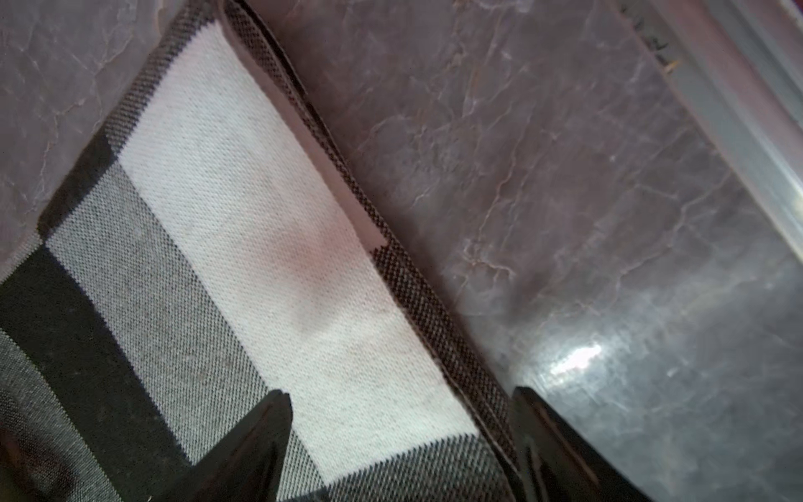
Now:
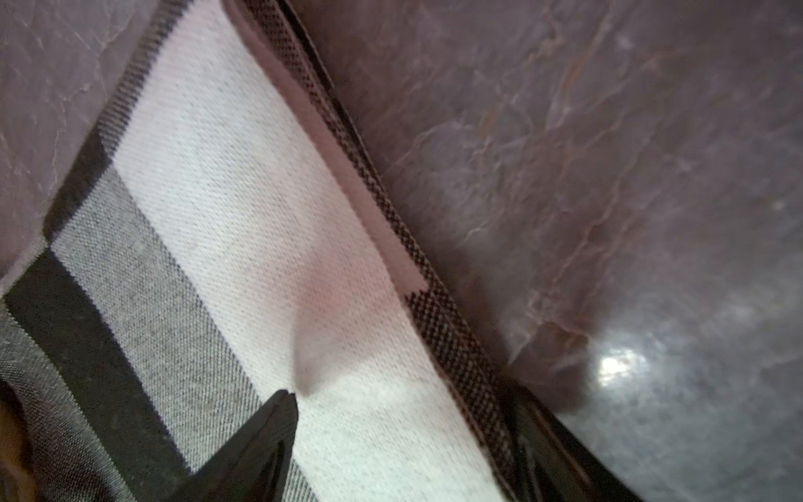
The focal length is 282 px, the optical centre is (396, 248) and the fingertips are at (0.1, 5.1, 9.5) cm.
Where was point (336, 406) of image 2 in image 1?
[317, 350]
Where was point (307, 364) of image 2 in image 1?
[291, 317]
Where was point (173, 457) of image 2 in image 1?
[163, 437]
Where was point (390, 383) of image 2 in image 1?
[361, 319]
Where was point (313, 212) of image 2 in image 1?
[293, 189]
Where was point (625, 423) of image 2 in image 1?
[542, 336]
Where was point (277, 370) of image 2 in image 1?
[265, 328]
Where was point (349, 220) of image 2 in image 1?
[322, 192]
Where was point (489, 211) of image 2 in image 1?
[429, 180]
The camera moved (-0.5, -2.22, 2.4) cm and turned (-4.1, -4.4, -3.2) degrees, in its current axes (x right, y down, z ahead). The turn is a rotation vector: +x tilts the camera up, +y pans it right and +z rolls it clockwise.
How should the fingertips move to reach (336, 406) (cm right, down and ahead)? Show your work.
Same point in image 1: (317, 350)
Lens distortion: small
With the camera's turn undone = (317, 350) rotated by (4.1, 4.4, 3.2) degrees = (337, 322)
Disparity in y = 322 - 406 = -84 px
Pixels from centre = 322 - 248 = 74 px
Depth = (focal length * move down - pixels from centre * move ahead) / disparity = (282 * (-2.22) - 74 * 2.4) / (-84) = (-626.04 - 177.6) / (-84) = -803.64 / (-84) = 9.6 cm
Right of the camera: about -2.1 cm
Down from the camera: about 5.0 cm
From the fingertips = (right, down, depth) - fingertips = (-2.1, 5.0, 9.6) - (0.1, 5.1, 9.5) = (-2.2, -0.1, 0.1) cm
Between the fingers? maybe
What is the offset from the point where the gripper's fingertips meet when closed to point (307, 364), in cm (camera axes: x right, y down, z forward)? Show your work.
Same point in image 1: (291, 317)
Lens distortion: small
With the camera's turn undone = (291, 317) rotated by (4.1, 4.4, 3.2) degrees = (313, 289)
Disparity in y = 289 - 364 = -75 px
Pixels from centre = 289 - 248 = 41 px
Depth = (focal length * move down - pixels from centre * move ahead) / disparity = (282 * (-2.22) - 41 * 2.4) / (-75) = (-626.04 - 98.4) / (-75) = -724.44 / (-75) = 9.7 cm
Right of the camera: about -3.1 cm
Down from the camera: about 3.7 cm
From the fingertips = (right, down, depth) - fingertips = (-3.1, 3.7, 9.7) - (0.1, 5.1, 9.5) = (-3.2, -1.4, 0.2) cm
Between the fingers? maybe
